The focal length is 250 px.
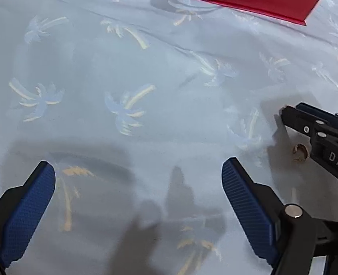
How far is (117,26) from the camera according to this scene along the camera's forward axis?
0.232 metres

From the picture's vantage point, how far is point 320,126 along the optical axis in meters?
0.168

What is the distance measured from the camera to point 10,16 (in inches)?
8.47

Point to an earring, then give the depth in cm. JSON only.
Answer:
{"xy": [301, 152], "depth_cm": 21.3}

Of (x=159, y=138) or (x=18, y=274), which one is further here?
(x=159, y=138)

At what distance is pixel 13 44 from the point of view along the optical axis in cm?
20.0

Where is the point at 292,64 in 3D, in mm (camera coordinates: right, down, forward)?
(157, -83, 272)

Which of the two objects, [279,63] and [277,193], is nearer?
[277,193]

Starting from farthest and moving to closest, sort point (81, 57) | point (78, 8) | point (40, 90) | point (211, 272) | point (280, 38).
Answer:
point (280, 38), point (78, 8), point (81, 57), point (40, 90), point (211, 272)

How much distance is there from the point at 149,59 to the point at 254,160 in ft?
0.437

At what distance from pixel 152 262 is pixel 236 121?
135 millimetres

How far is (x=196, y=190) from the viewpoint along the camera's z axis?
0.179 metres

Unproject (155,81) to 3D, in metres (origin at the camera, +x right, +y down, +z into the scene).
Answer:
(-0.012, -0.050, 0.216)

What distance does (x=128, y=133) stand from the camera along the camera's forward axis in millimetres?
188

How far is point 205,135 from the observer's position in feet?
0.662

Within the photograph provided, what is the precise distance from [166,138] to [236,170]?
0.090 m

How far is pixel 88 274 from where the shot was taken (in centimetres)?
13.7
